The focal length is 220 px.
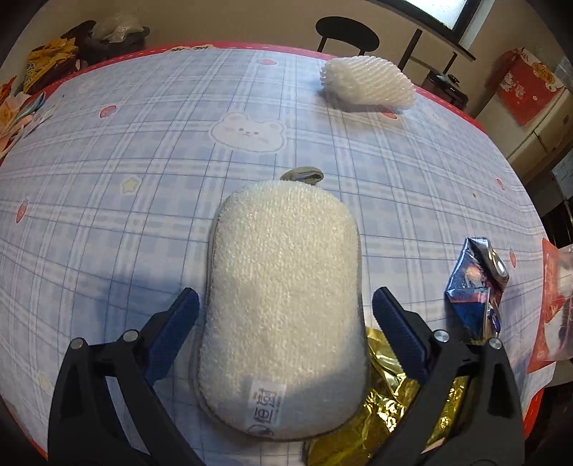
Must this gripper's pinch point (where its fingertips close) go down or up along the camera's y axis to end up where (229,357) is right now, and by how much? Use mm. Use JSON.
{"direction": "down", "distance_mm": 24}

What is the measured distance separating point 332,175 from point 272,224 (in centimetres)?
7.7

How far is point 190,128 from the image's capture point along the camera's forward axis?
16.9 cm

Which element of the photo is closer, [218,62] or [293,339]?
[293,339]

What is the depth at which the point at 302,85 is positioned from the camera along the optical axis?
0.229 metres

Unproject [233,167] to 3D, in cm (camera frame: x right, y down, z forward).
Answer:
(-3.9, -4.6, 15.7)

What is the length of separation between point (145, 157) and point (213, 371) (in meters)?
0.165

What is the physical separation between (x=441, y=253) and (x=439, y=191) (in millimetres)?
74

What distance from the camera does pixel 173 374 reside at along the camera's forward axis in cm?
9.3

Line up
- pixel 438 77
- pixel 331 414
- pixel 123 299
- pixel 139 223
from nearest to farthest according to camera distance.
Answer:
pixel 331 414, pixel 123 299, pixel 139 223, pixel 438 77

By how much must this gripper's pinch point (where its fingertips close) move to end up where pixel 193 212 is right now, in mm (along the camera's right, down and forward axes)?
(-61, -46, 6)

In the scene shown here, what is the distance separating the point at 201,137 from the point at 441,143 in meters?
0.305

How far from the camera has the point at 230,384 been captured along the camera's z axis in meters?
0.080

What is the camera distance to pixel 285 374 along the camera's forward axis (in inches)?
3.23

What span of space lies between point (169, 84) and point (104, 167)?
138mm

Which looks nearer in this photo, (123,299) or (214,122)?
(123,299)

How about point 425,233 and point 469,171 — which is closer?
point 425,233

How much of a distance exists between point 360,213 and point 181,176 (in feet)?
0.446

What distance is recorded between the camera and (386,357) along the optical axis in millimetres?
101

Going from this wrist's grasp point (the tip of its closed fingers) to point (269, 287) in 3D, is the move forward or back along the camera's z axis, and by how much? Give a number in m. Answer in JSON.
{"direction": "back", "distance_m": 0.027}

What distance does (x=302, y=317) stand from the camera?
0.320ft

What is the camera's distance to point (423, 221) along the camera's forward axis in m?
0.168

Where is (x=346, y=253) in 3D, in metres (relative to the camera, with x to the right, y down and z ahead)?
(0.034, 0.013, 0.120)

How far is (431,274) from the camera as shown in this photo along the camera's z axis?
147 mm

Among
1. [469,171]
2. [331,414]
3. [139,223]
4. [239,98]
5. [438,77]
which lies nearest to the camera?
[331,414]

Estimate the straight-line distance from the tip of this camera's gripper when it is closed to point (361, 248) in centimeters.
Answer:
5.8

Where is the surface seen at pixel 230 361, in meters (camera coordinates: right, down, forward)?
(-0.026, 0.060, 0.086)
